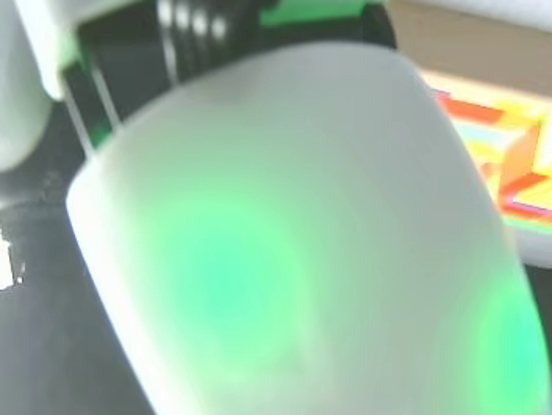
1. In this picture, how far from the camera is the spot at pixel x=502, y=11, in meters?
About 0.183 meters.
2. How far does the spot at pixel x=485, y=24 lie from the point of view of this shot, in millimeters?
Somewhere near 189 millimeters.
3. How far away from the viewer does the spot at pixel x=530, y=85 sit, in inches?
Depth: 7.2 inches.
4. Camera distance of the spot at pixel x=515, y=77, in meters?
It's 0.185 meters away.
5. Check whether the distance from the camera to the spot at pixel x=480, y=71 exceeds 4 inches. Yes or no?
yes
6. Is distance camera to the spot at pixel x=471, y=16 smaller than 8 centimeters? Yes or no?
no
